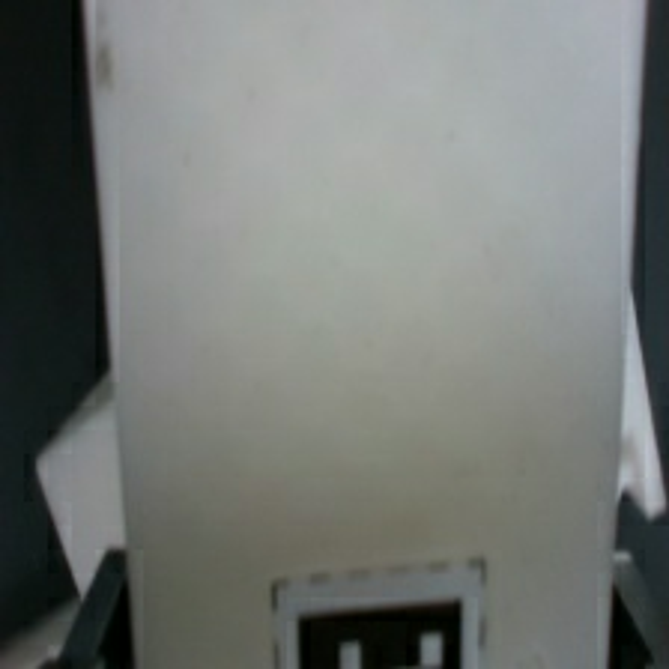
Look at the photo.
How do the point at <88, 249> and the point at <533, 303> compare, which is closer to the camera?
Looks like the point at <533, 303>.
How far off is the point at <434, 303> from whoever took this picture, in millimeters?
Close to 62 millimetres.
Find the depth of the point at <255, 347>. [millimeters]
Maybe 62 millimetres.
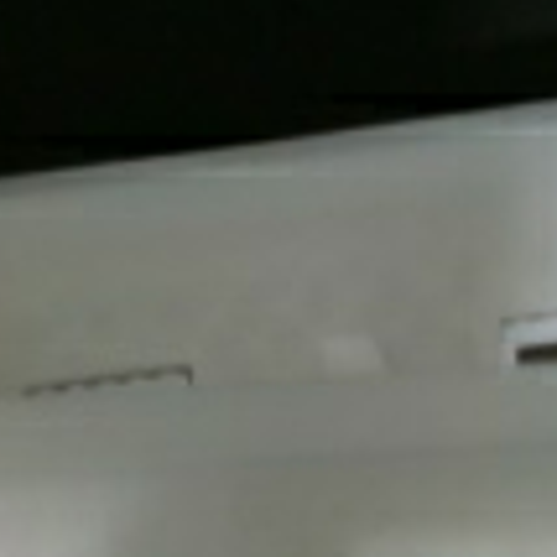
How far off is the point at <210, 346> from whoever took this picture, in millimeters?
Close to 127 millimetres.
Find the depth of the point at <2, 366>. [millimeters]
Maybe 122 millimetres.
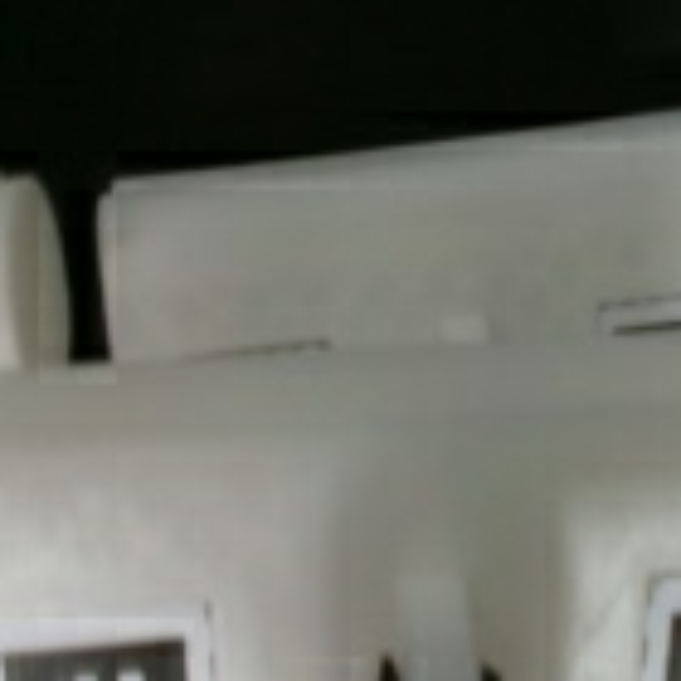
How far off is the point at <561, 114> from whoever took this picture, in millimeters?
Close to 141 millimetres.
Find the depth of the point at <347, 304>. [millimeters]
Maybe 137 millimetres.
